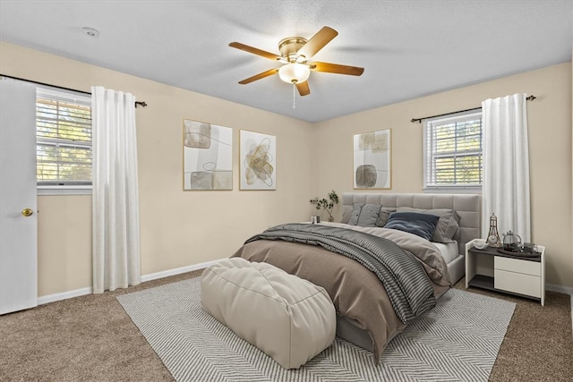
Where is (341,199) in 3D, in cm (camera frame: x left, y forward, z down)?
(-101, 518, 15)

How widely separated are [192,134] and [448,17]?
3185mm

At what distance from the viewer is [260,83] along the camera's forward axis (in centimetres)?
366

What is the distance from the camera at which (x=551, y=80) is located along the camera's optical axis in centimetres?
311

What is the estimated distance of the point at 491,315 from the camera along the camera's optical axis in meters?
2.53

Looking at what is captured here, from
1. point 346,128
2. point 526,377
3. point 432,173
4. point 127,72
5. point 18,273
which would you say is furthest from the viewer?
point 346,128

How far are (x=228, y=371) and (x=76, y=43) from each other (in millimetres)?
3144

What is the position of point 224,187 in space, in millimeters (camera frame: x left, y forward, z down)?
(955, 4328, -55)

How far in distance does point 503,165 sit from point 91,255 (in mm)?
4869

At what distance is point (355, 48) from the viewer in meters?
2.73

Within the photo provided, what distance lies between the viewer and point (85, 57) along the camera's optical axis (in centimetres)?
296

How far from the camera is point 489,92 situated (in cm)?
352

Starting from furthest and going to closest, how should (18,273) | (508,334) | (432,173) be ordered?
(432,173) → (18,273) → (508,334)

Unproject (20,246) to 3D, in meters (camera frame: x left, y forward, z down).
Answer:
(2.56, 2.71, 0.53)

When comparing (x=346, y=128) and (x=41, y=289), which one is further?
(x=346, y=128)

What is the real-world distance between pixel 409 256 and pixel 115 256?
3.12m

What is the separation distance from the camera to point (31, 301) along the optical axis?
274 cm

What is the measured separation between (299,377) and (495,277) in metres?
2.53

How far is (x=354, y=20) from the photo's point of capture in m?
2.28

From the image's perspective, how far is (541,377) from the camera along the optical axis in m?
1.71

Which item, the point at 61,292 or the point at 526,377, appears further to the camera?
the point at 61,292

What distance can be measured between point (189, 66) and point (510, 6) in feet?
9.71

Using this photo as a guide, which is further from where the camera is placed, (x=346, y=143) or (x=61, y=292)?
(x=346, y=143)
